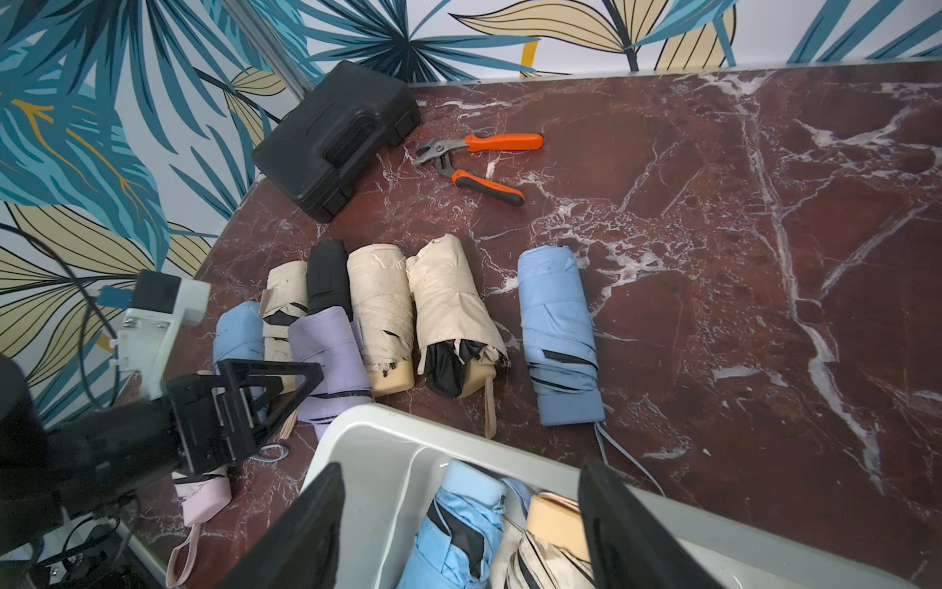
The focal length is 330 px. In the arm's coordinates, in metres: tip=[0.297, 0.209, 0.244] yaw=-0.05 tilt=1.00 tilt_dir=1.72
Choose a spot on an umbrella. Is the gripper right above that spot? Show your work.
Umbrella: at (380, 295)
Spot straight below the gripper: (514, 483)
Offset right in the image: about -0.155 m
Offset up in the image: about 0.172 m
Image right, in the arm's axes = (cos(yaw), sin(yaw)) = (cos(-0.05), sin(-0.05)) = (0.999, -0.050)
Image up, in the arm's axes = (-sin(yaw), cos(yaw)) = (0.050, 0.999)
Move = offset right * image right + offset up * image up = -0.155 * (0.999, -0.050) + 0.172 * (0.050, 0.999) = (-0.146, 0.180) m
Goal = tip + move = (0.297, 0.209) + (-0.146, 0.180) = (0.151, 0.389) m
Distance to move = sqrt((-0.146)^2 + 0.180^2) = 0.232 m
Lined up (within 0.02 m)? 0.232 >= 0.02, so no
